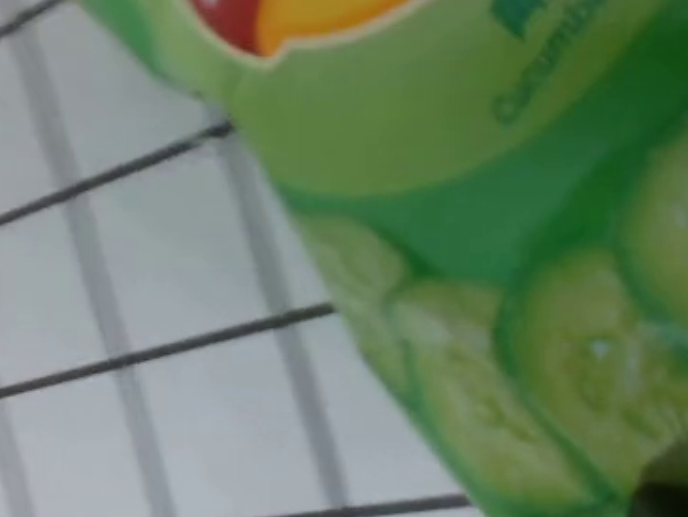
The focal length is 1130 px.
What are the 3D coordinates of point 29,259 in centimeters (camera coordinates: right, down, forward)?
(-8.1, 0.0, 29.0)

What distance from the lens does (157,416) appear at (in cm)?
26.9

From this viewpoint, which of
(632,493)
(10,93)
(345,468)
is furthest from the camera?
(10,93)

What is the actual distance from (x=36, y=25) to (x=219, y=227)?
2.93 inches

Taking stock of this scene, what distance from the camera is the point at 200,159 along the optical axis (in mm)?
255

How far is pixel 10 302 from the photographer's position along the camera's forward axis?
295 millimetres

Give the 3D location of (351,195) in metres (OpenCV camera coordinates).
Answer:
(0.001, -0.007, 0.133)

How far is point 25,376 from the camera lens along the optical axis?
11.56 inches

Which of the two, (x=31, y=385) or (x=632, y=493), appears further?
(x=31, y=385)

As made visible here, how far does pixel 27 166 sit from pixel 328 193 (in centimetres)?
17.2

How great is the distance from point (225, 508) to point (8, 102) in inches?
4.61

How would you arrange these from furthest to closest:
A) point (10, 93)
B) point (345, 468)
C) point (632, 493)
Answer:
point (10, 93) → point (345, 468) → point (632, 493)

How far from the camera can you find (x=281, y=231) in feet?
0.800

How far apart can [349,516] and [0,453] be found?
112 millimetres

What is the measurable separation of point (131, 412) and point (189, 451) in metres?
0.020

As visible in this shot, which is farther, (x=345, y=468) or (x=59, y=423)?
(x=59, y=423)

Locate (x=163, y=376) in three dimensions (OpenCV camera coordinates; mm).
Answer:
(-43, 28, 267)

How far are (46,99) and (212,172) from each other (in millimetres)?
56

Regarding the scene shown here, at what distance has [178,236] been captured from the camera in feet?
0.855

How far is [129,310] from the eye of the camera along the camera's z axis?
27.1 cm

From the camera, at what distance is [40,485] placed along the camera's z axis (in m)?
0.294

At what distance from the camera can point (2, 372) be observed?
298 millimetres
